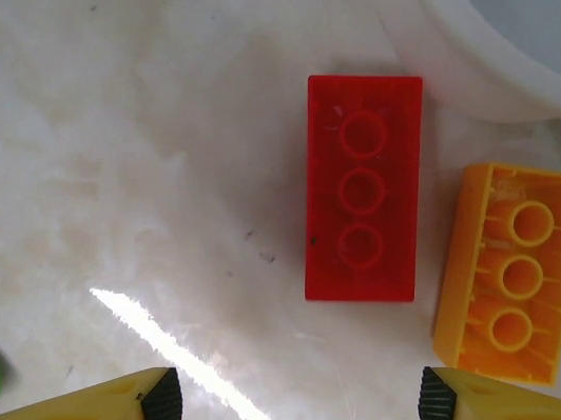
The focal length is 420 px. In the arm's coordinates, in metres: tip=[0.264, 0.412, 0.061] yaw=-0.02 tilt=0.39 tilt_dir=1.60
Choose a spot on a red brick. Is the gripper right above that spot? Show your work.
Red brick: pixel (364, 188)
Where the gripper would land: (303, 323)
Error right in the image ≈ 0.018 m
Error up in the image ≈ 0.046 m
Image right, in the arm's axes = (cos(yaw), sin(yaw)) = (cos(-0.02), sin(-0.02)) = (1.000, -0.020)
Image up, in the arm's axes = (-sin(yaw), cos(yaw)) = (0.020, 1.000)
Move = error right × image right + error up × image up = 0.018 × (1.000, -0.020) + 0.046 × (0.020, 1.000) = (0.019, 0.046) m
Goal = tip + move = (0.264, 0.412) + (0.019, 0.046) = (0.283, 0.458) m
Length of the move = √(0.019² + 0.046²) = 0.050 m
Lined up (within 0.02 m)? 0.050 ≥ 0.02, so no
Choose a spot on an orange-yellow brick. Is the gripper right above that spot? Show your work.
Orange-yellow brick: pixel (516, 275)
Where the gripper would land: (303, 323)
Error right in the image ≈ 0.065 m
Error up in the image ≈ 0.020 m
Image right, in the arm's axes = (cos(yaw), sin(yaw)) = (cos(-0.02), sin(-0.02)) = (1.000, -0.020)
Image up, in the arm's axes = (-sin(yaw), cos(yaw)) = (0.020, 1.000)
Move = error right × image right + error up × image up = 0.065 × (1.000, -0.020) + 0.020 × (0.020, 1.000) = (0.065, 0.019) m
Goal = tip + move = (0.264, 0.412) + (0.065, 0.019) = (0.329, 0.431) m
Length of the move = √(0.065² + 0.019²) = 0.068 m
Lined up (within 0.02 m)? 0.068 ≥ 0.02, so no
